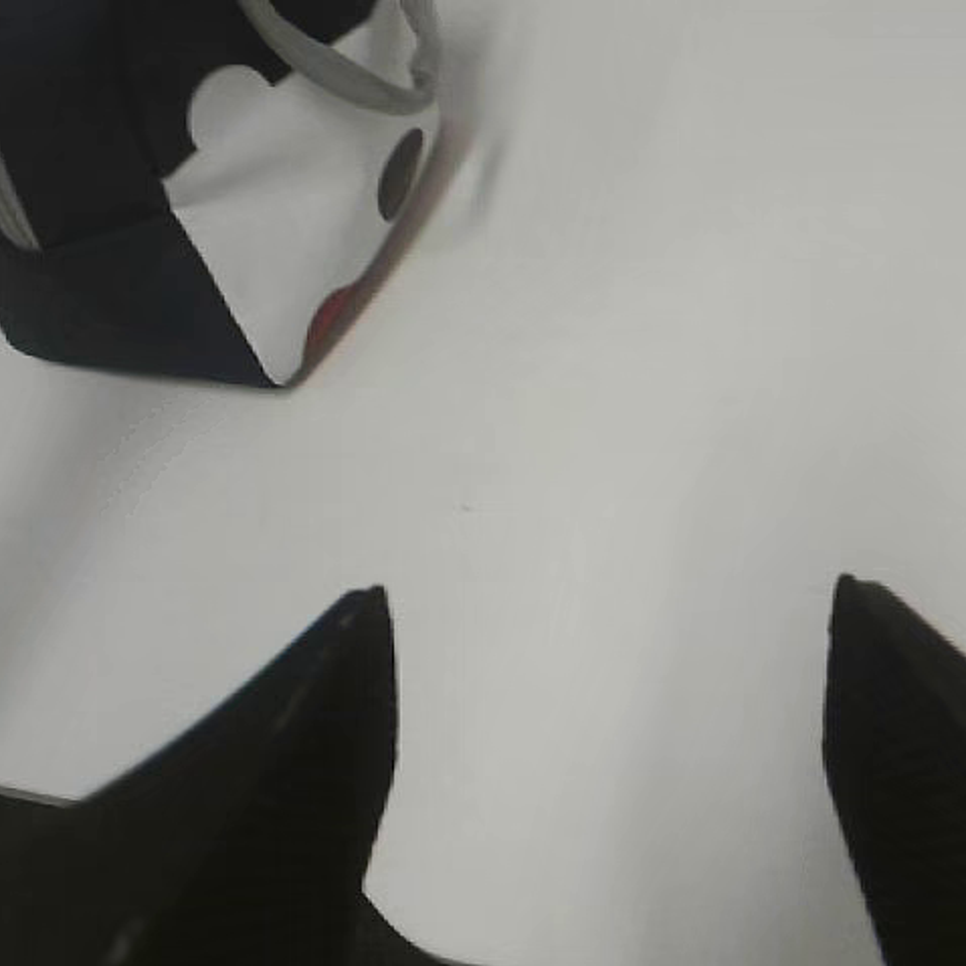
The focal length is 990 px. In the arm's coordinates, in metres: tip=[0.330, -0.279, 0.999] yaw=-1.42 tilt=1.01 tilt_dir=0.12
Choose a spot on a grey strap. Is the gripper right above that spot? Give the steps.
Grey strap: pixel (320, 61)
Going straight down, the gripper lands at: (560, 936)
Error right in the image ≈ -0.105 m
Error up in the image ≈ 0.309 m
Image right, in the arm's axes = (cos(yaw), sin(yaw)) = (cos(-1.42), sin(-1.42)) = (0.150, -0.989)
Image up, in the arm's axes = (-sin(yaw), cos(yaw)) = (0.989, 0.150)
Move = error right · image right + error up · image up = -0.105 · (0.150, -0.989) + 0.309 · (0.989, 0.150) = (0.290, 0.150) m
Goal = tip + move = (0.330, -0.279) + (0.290, 0.150) = (0.620, -0.129) m
Length of the move = √(0.290² + 0.150²) = 0.326 m
Lined up (within 0.02 m)? 0.326 ≥ 0.02, so no
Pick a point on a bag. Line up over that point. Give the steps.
Bag: pixel (195, 170)
Going straight down, the gripper lands at: (560, 936)
Error right in the image ≈ -0.155 m
Error up in the image ≈ 0.274 m
Image right, in the arm's axes = (cos(yaw), sin(yaw)) = (cos(-1.42), sin(-1.42)) = (0.150, -0.989)
Image up, in the arm's axes = (-sin(yaw), cos(yaw)) = (0.989, 0.150)
Move = error right · image right + error up · image up = -0.155 · (0.150, -0.989) + 0.274 · (0.989, 0.150) = (0.248, 0.194) m
Goal = tip + move = (0.330, -0.279) + (0.248, 0.194) = (0.578, -0.085) m
Length of the move = √(0.248² + 0.194²) = 0.315 m
Already lined up (within 0.02 m)? 0.315 ≥ 0.02, so no
